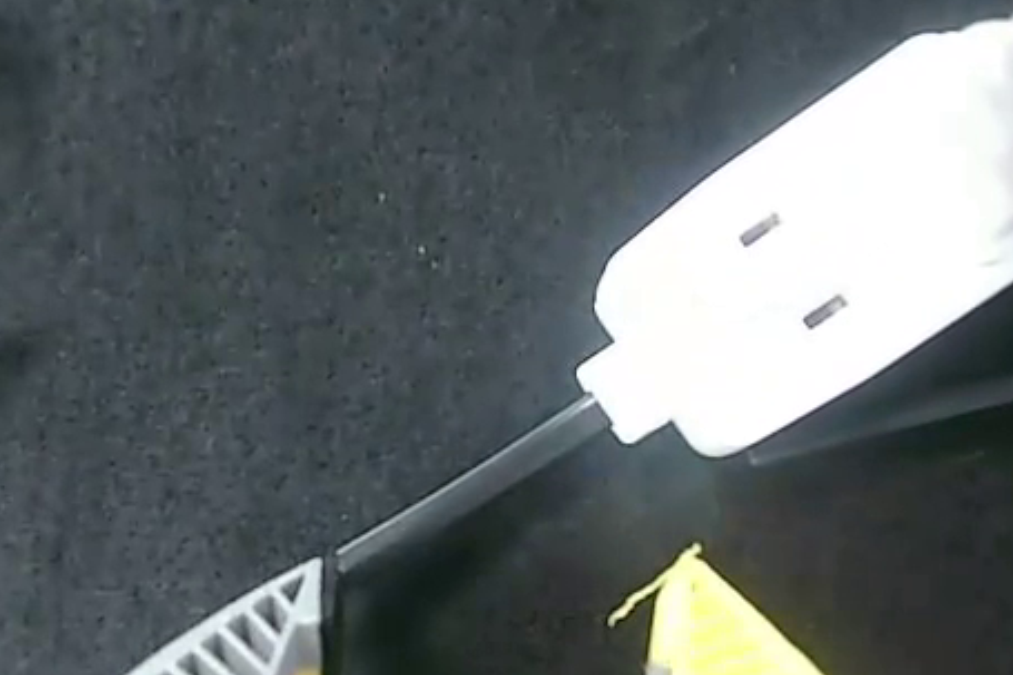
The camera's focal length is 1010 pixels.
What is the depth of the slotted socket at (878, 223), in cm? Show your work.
True span ≈ 3.0 cm
Edges: (802, 110), (947, 326)
Span in the image = √((947 - 802)² + (326 - 110)²) = 260 px
Distance from the camera = focal length × true span / span in the image = 1010 × 3.0 / 260 = 11.7 cm
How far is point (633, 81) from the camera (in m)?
0.141
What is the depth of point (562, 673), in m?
0.135
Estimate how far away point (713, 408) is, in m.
0.122
